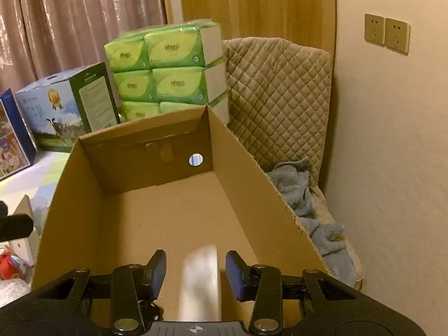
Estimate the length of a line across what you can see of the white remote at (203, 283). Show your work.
True size ≈ 4.8 cm
Edges: (180, 283), (220, 283)
Size in pixels = 220 − 180 = 40 px
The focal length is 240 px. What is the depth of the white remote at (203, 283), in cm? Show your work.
Depth = focal length × true size ÷ size in pixels = 240 × 4.8 ÷ 40 = 28.8 cm
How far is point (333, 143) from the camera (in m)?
0.770
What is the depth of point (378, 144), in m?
0.537
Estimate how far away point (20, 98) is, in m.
0.476
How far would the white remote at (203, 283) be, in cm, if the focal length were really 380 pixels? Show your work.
Depth = focal length × true size ÷ size in pixels = 380 × 4.8 ÷ 40 = 45.6 cm
